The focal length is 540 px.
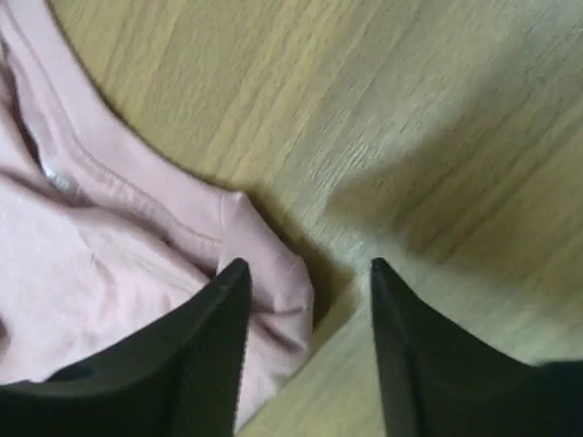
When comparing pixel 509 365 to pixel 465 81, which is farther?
pixel 465 81

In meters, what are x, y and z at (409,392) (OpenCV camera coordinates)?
(0.016, 0.024, 0.073)

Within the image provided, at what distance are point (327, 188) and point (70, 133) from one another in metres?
0.112

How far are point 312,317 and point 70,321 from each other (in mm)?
124

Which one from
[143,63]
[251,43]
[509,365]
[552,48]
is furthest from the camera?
[143,63]

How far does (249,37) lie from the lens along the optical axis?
0.160 meters

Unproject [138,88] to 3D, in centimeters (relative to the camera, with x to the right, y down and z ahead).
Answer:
(-5.3, -4.6, 19.0)

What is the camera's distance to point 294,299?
171 mm

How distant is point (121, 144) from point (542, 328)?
0.154m

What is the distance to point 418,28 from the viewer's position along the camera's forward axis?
0.435 ft

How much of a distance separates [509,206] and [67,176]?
0.170 m

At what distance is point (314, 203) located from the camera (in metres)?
0.166

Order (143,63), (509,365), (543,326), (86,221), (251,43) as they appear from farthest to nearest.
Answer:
(86,221) > (143,63) > (251,43) > (543,326) > (509,365)

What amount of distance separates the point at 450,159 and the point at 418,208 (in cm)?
1.7

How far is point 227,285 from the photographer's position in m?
0.124

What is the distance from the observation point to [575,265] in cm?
12.9

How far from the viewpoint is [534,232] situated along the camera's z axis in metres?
0.132

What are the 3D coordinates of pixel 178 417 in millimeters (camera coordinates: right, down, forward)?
(-16, 28, 79)

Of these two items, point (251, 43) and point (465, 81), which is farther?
point (251, 43)

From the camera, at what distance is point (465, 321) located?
0.150m

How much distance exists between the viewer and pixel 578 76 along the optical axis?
0.381 feet

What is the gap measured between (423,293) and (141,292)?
0.115m

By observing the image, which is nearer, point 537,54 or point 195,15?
point 537,54
